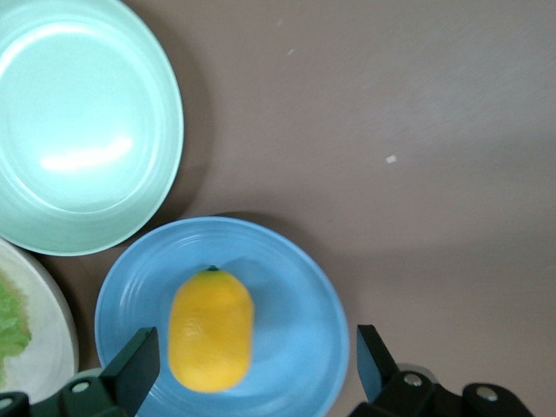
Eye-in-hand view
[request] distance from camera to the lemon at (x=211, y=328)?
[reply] 21.9 centimeters
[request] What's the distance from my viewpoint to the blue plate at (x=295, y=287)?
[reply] 26.1 centimeters
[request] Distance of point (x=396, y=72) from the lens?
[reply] 24.0 centimeters
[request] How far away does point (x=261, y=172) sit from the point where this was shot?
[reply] 26.1 centimeters
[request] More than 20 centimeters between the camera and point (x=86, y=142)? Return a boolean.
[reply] true
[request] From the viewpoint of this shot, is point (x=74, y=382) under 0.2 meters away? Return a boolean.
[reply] true
